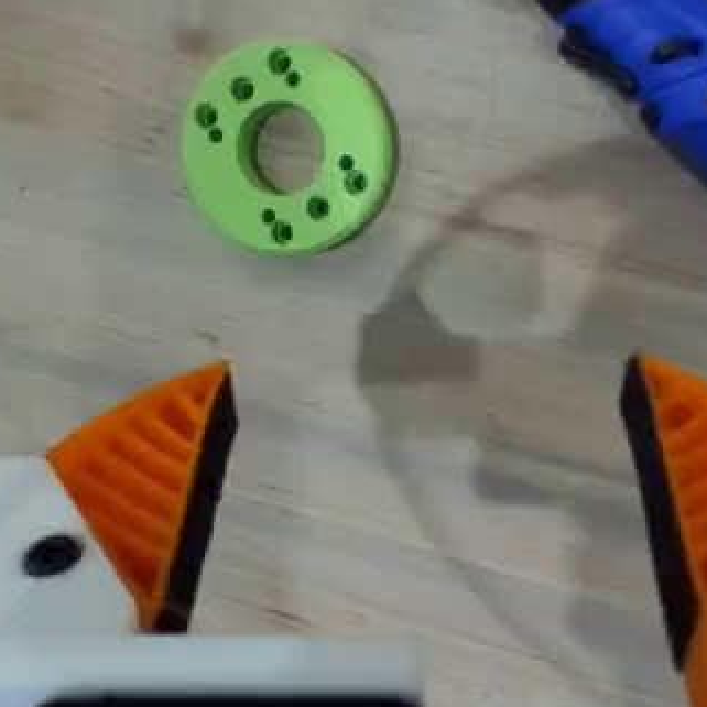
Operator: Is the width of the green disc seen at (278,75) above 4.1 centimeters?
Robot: yes
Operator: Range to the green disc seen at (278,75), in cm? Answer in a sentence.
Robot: Along the camera's viewing axis, the green disc seen at (278,75) is 32.9 centimeters out.
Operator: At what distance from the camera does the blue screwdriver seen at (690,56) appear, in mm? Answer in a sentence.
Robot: The camera sees the blue screwdriver seen at (690,56) at a depth of 286 millimeters.
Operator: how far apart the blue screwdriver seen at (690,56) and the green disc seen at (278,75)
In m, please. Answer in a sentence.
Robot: Taking depth into account, the blue screwdriver seen at (690,56) and the green disc seen at (278,75) are 0.159 meters apart.
